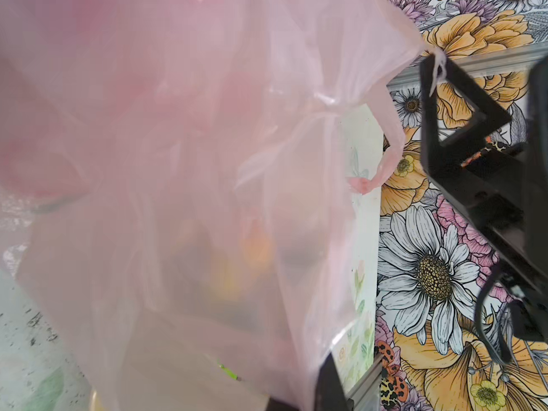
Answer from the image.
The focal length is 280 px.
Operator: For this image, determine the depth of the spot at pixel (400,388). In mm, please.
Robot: It's roughly 751 millimeters from the lens.
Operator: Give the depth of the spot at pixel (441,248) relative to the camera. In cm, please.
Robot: Roughly 70.2 centimeters from the viewpoint.
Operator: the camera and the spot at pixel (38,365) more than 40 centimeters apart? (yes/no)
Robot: no
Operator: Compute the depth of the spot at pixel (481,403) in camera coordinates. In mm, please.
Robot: Approximately 638 millimeters.
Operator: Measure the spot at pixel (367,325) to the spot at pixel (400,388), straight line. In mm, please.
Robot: ~227 millimeters
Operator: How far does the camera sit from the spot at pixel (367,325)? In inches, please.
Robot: Its depth is about 26.6 inches.
